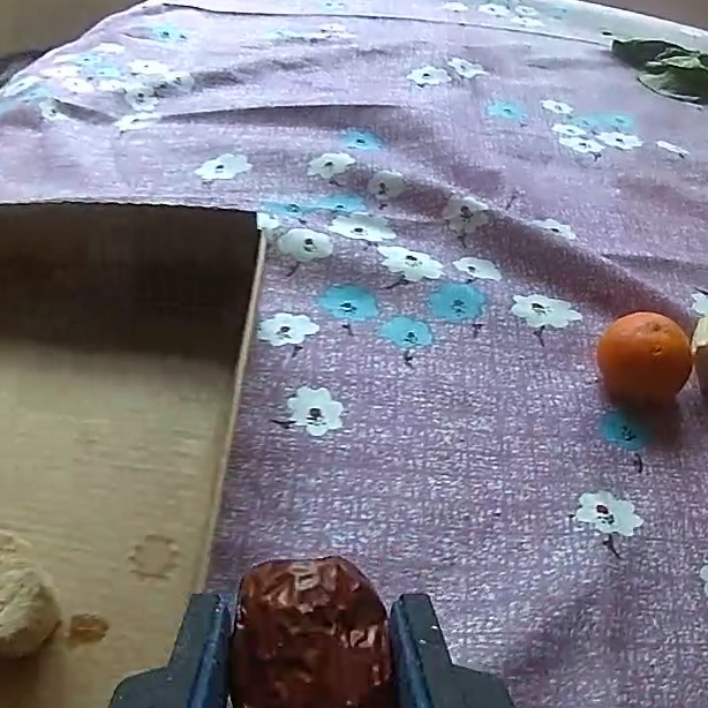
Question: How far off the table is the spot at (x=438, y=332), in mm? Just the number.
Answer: 0

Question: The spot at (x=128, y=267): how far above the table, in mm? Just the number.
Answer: 17

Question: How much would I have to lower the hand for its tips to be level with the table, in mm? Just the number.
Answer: 49

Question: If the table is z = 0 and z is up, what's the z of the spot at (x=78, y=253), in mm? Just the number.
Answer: 23

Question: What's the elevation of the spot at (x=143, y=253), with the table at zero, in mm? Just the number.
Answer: 23

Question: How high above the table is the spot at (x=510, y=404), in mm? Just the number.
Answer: 0

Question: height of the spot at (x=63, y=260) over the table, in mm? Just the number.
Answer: 20

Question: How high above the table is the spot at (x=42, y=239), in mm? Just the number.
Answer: 29

